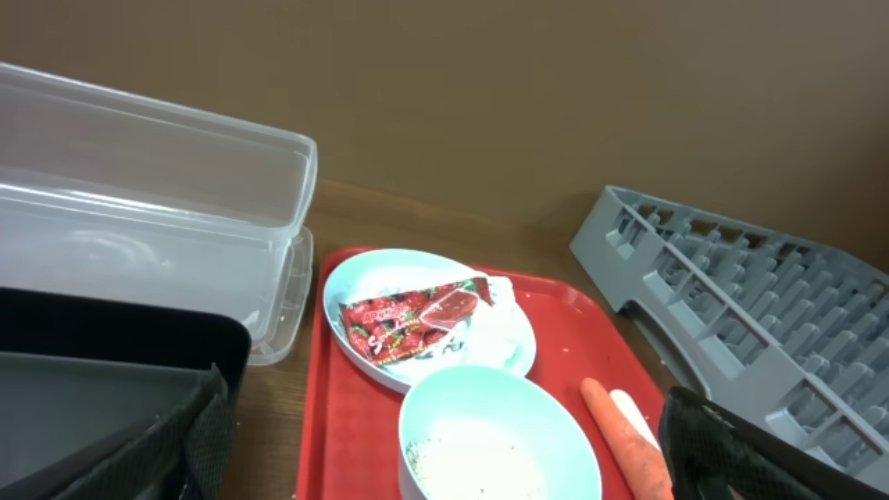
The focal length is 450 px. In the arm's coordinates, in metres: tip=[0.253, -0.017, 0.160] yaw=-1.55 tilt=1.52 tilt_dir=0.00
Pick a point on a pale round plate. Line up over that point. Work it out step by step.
Pale round plate: at (384, 271)
Spot straight below the gripper: below the picture
Offset right in the picture ≈ -0.010 m
Offset up in the picture ≈ 0.294 m
Picture right, in the arm's axes = (cos(yaw), sin(yaw)) = (cos(-1.55), sin(-1.55)) = (0.021, -1.000)
Picture up, in the arm's axes = (-sin(yaw), cos(yaw)) = (1.000, 0.021)
Move = offset right × picture right + offset up × picture up = -0.010 × (0.021, -1.000) + 0.294 × (1.000, 0.021) = (0.294, 0.016) m
Target = tip + move = (0.253, -0.017) + (0.294, 0.016) = (0.547, -0.001) m
Length of the move = √(0.294² + 0.016²) = 0.294 m
Lined up already (within 0.02 m)? 0.294 ≥ 0.02, so no
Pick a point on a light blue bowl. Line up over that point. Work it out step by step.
Light blue bowl: at (467, 393)
Spot straight below the gripper: below the picture
Offset right in the picture ≈ 0.061 m
Offset up in the picture ≈ 0.151 m
Picture right, in the arm's axes = (cos(yaw), sin(yaw)) = (cos(-1.55), sin(-1.55)) = (0.021, -1.000)
Picture up, in the arm's axes = (-sin(yaw), cos(yaw)) = (1.000, 0.021)
Move = offset right × picture right + offset up × picture up = 0.061 × (0.021, -1.000) + 0.151 × (1.000, 0.021) = (0.152, -0.058) m
Target = tip + move = (0.253, -0.017) + (0.152, -0.058) = (0.405, -0.075) m
Length of the move = √(0.152² + (-0.058)²) = 0.163 m
Lined up already (within 0.02 m)? 0.163 ≥ 0.02, so no
